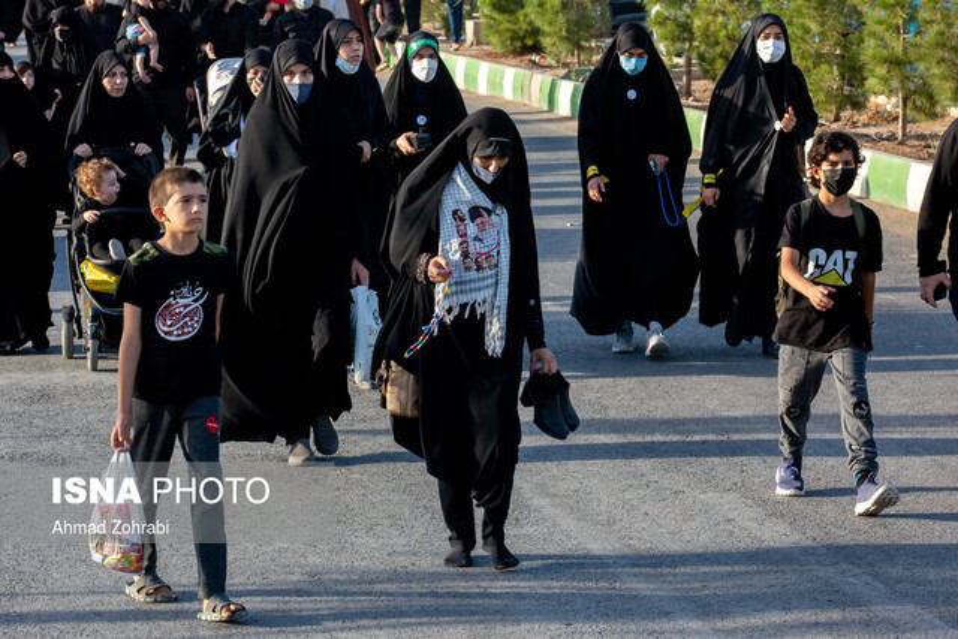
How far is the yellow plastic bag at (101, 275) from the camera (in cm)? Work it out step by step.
Opposite edges: (79, 269), (116, 289)
Physical size ≈ 23.0 cm
Apparent size = sqrt((116 - 79)^2 + (289 - 269)^2) = 42 px
Focal length ≈ 2830 px
Depth = focal length * physical size / apparent size = 2830 * 23.0 / 42 = 1549.8 cm
